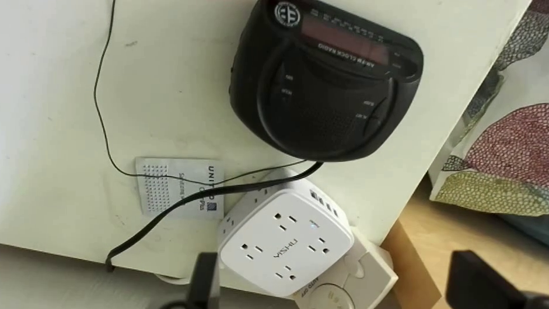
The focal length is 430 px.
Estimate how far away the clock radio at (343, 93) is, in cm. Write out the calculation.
Physical size ≈ 13.4 cm
Edges: (237, 50), (403, 118)
Size in pixels = √((403 − 237)² + (118 − 50)²) = 179 px
Distance from the camera = focal length × physical size / size in pixels = 430 × 13.4 / 179 = 32.2 cm
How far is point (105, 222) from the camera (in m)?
0.421
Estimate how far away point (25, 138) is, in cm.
36.7
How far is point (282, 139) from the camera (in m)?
0.326
